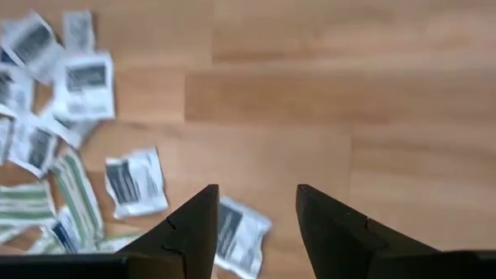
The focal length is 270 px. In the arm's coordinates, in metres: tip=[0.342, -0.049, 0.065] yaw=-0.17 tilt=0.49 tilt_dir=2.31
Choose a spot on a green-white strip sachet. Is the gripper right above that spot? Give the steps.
Green-white strip sachet: at (71, 180)
Spot straight below the gripper: (295, 169)
Gap right in the picture ≈ -0.195 m
Gap up in the picture ≈ -0.020 m
Picture right, in the arm's axes = (cos(yaw), sin(yaw)) = (cos(-0.17), sin(-0.17)) = (0.986, -0.169)
Picture up, in the arm's axes = (-sin(yaw), cos(yaw)) = (0.169, 0.986)
Move = gap right × picture right + gap up × picture up = -0.195 × (0.986, -0.169) + (-0.020) × (0.169, 0.986) = (-0.196, 0.013) m
Goal = tip + move = (0.342, -0.049) + (-0.196, 0.013) = (0.146, -0.036) m
Length of the move = √((-0.196)² + 0.013²) = 0.196 m
Lined up (within 0.02 m)? 0.196 ≥ 0.02, so no
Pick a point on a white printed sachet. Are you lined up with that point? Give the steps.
White printed sachet: at (244, 226)
Spot straight below the gripper: (295, 169)
Gap right in the picture ≈ -0.033 m
Gap up in the picture ≈ -0.042 m
Picture right, in the arm's axes = (cos(yaw), sin(yaw)) = (cos(-0.17), sin(-0.17)) = (0.986, -0.169)
Picture up, in the arm's axes = (-sin(yaw), cos(yaw)) = (0.169, 0.986)
Move = gap right × picture right + gap up × picture up = -0.033 × (0.986, -0.169) + (-0.042) × (0.169, 0.986) = (-0.040, -0.036) m
Goal = tip + move = (0.342, -0.049) + (-0.040, -0.036) = (0.302, -0.085) m
Length of the move = √((-0.040)² + (-0.036)²) = 0.054 m
Lined up (within 0.02 m)? 0.054 ≥ 0.02, so no
